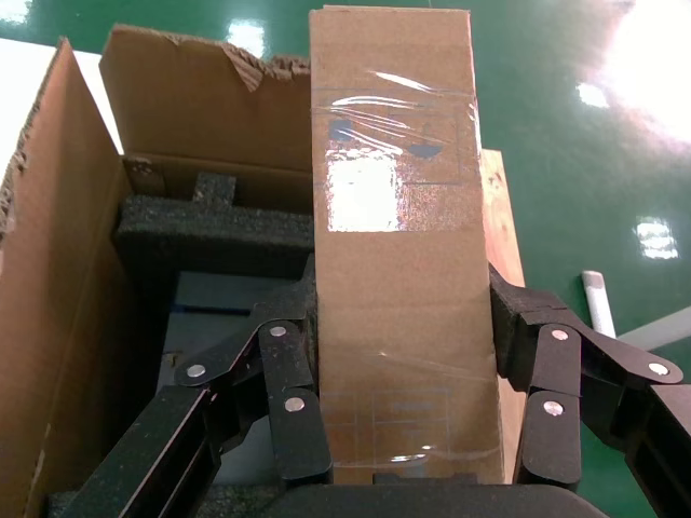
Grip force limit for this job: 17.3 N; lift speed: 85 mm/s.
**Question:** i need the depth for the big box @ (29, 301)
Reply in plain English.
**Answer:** By my estimate, the big box @ (29, 301) is 0.321 m from the camera.

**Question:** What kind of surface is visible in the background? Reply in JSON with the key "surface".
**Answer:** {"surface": "shiny floor"}

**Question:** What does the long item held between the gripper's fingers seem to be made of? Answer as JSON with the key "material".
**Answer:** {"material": "cardboard"}

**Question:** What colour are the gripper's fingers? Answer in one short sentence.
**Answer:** The gripper's fingers are black.

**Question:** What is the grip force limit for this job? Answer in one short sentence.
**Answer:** The grip force limit is 17.3 N.

